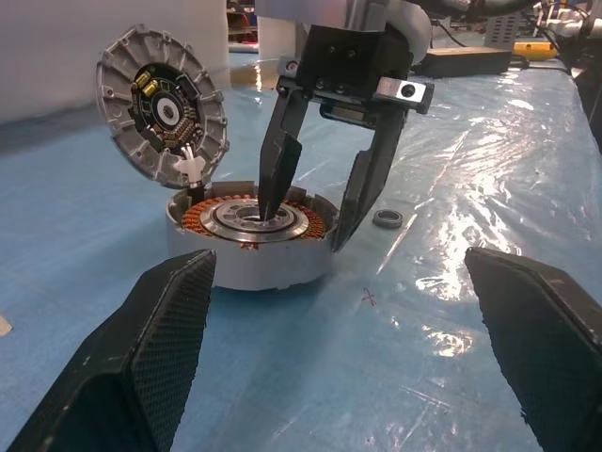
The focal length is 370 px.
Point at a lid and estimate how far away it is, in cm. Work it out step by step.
Position in the image: (160, 101)
Opposite edges: (116, 41), (209, 180)
Size in pixels = √((209 - 116)² + (180 - 41)²) = 167 px
Real size ≈ 8.5 cm
Distance from the camera = focal length · real size / size in pixels = 370 · 8.5 / 167 = 18.8 cm
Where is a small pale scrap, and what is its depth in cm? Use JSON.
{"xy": [5, 327], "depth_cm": 19.3}
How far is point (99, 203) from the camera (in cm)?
31.9
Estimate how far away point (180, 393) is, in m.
0.08
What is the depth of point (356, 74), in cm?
17.0
